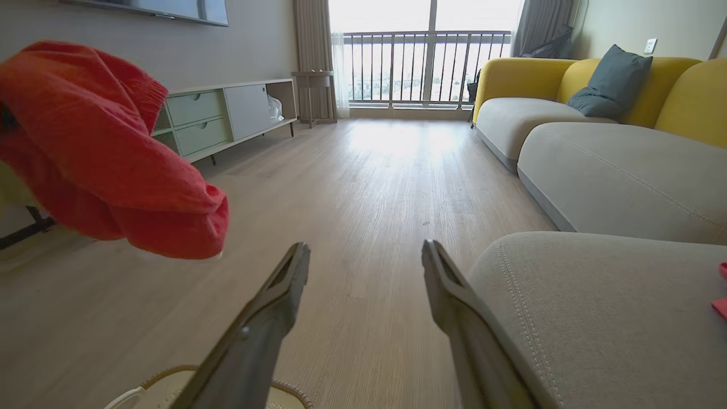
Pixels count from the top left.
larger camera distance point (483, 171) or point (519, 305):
Point (483, 171).
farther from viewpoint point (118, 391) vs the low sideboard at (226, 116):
The low sideboard at (226, 116).
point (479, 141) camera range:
231 cm.
